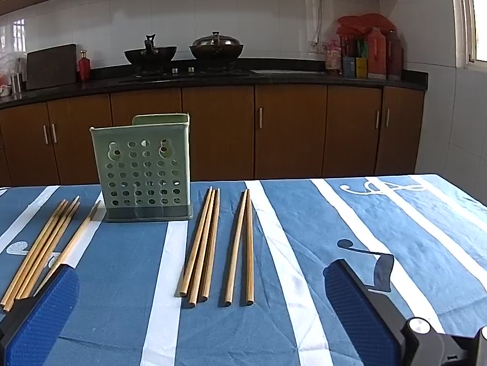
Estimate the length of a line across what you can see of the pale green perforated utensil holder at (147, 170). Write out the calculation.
Physical span: about 13.2 cm
Edge pixels: (97, 168), (190, 167)
Span in the image = sqrt((190 - 97)^2 + (168 - 167)^2) = 93 px
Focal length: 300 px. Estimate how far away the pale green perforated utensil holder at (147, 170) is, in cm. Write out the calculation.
Depth = focal length * physical span / span in the image = 300 * 13.2 / 93 = 42.6 cm
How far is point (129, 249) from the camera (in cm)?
36.9
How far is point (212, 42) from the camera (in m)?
1.586
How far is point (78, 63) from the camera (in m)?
1.932
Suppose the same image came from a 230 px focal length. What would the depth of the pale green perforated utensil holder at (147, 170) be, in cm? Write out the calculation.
Depth = focal length * physical span / span in the image = 230 * 13.2 / 93 = 32.6 cm
